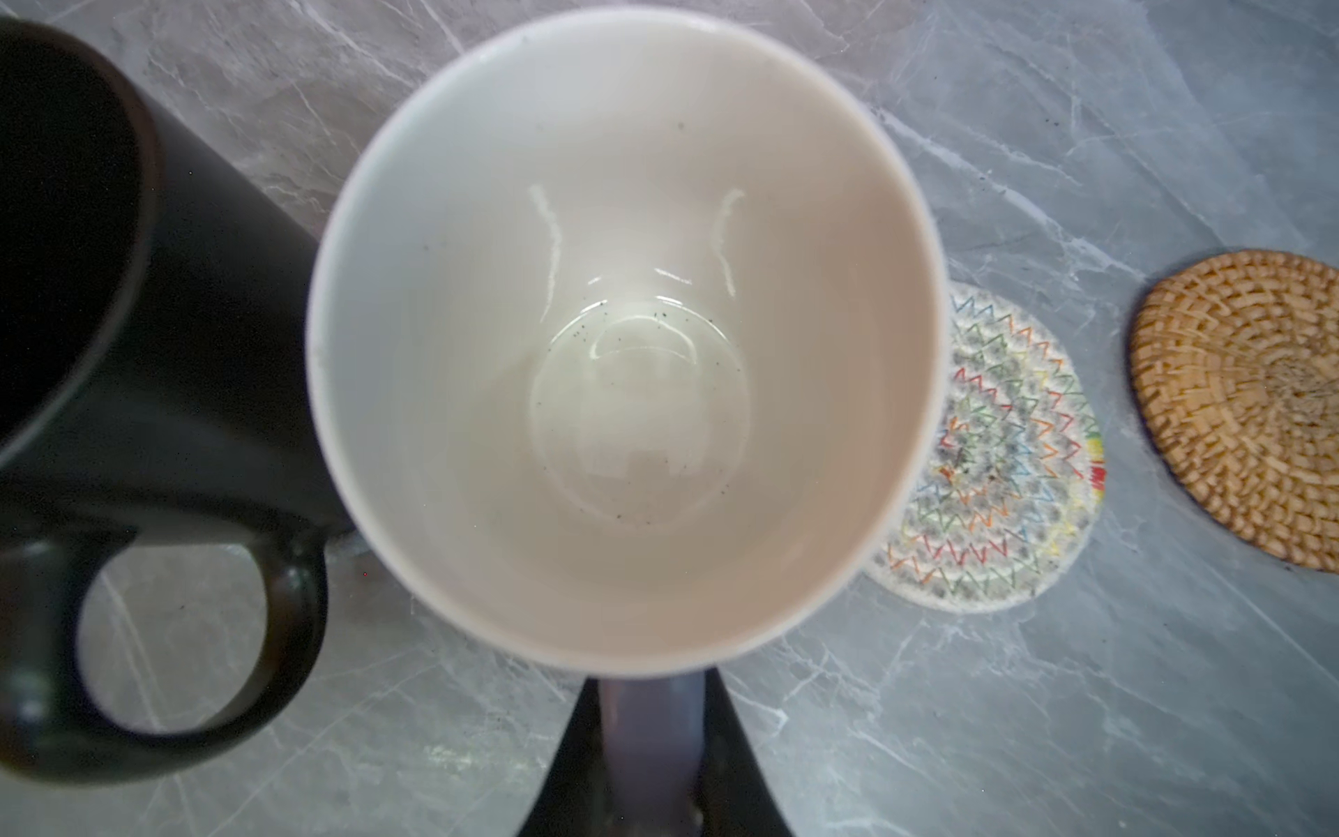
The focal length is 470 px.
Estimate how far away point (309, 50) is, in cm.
21.1
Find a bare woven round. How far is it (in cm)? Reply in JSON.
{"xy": [1206, 315], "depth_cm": 16.8}
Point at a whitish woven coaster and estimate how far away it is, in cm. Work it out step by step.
Pixel: (987, 538)
Edge pixels: (960, 612), (1044, 329)
Span in pixels = √((1044 - 960)² + (612 - 329)²) = 295 px
Physical span ≈ 9.8 cm
Distance from the camera = focal length · physical span / span in pixels = 470 · 9.8 / 295 = 15.6 cm
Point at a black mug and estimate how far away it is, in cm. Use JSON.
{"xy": [155, 268], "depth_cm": 6.9}
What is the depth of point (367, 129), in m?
0.200
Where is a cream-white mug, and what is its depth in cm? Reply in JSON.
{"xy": [630, 312], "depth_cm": 12.9}
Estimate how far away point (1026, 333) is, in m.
0.166
